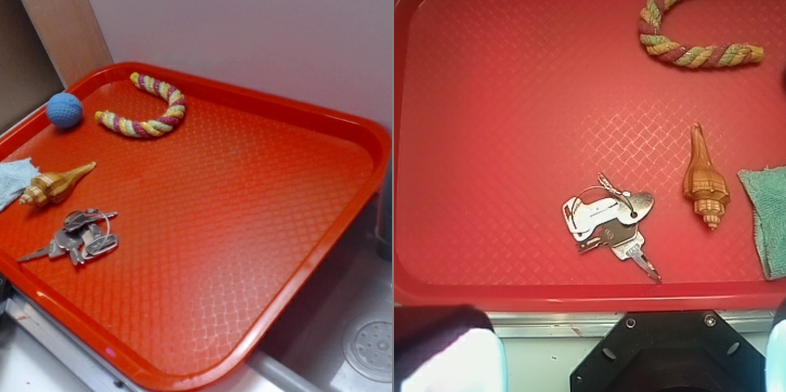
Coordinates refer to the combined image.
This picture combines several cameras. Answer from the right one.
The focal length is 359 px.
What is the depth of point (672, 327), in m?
0.269
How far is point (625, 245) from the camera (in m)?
0.293
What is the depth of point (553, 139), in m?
0.304
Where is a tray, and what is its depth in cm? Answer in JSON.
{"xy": [509, 95], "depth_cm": 31.0}
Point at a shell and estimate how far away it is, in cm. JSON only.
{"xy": [704, 180], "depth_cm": 26.7}
